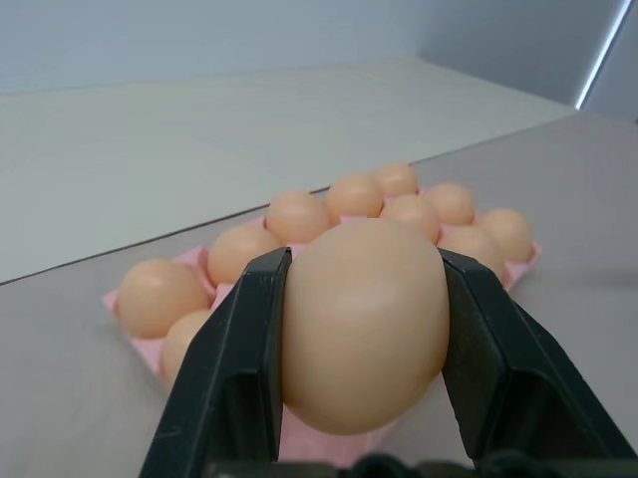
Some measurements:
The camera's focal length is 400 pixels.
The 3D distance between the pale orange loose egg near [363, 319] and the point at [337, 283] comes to 0.9cm.
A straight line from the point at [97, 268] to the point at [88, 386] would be 8.5cm long.
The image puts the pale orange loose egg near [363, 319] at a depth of 7.4cm.
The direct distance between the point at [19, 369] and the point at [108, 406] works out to 4.8cm.
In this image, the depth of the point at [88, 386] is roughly 17.4cm.
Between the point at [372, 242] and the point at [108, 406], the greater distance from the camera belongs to the point at [108, 406].
